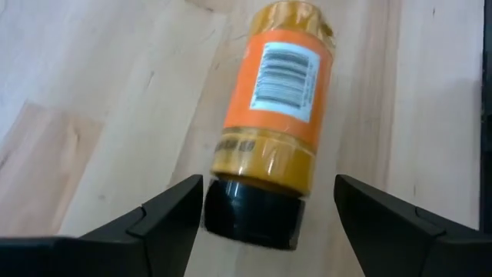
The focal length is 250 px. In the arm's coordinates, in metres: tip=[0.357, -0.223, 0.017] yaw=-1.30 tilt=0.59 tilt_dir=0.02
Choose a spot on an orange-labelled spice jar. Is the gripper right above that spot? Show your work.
Orange-labelled spice jar: at (274, 131)
Spot straight below the gripper: (271, 184)
Gap right in the image ~ -0.002 m
Gap up in the image ~ 0.019 m
Image right, in the arm's axes = (cos(yaw), sin(yaw)) = (cos(-1.30), sin(-1.30)) = (0.267, -0.964)
Image up, in the arm's axes = (-sin(yaw), cos(yaw)) = (0.964, 0.267)
Move = gap right * image right + gap up * image up = -0.002 * (0.267, -0.964) + 0.019 * (0.964, 0.267) = (0.018, 0.007) m
Target = tip + move = (0.357, -0.223) + (0.018, 0.007) = (0.375, -0.216) m
Length of the move = sqrt(0.018**2 + 0.007**2) = 0.019 m
Lined up (within 0.02 m)? 0.019 < 0.02, so yes
